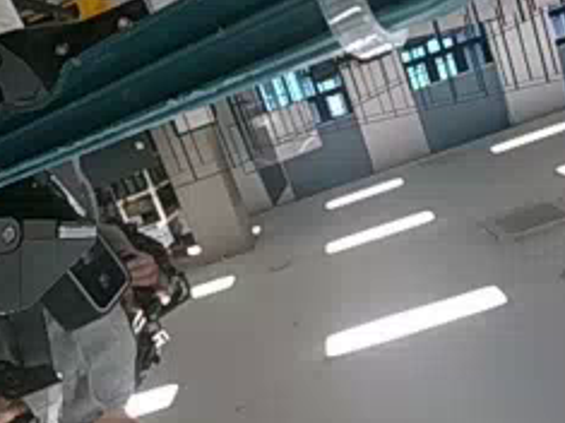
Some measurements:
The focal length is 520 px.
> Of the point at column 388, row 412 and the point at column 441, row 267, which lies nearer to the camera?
Going with the point at column 388, row 412.
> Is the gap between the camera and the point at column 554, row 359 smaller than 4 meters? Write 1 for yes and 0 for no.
1
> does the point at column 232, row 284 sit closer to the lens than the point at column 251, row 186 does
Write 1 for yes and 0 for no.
1
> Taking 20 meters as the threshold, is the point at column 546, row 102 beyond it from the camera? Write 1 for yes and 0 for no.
0
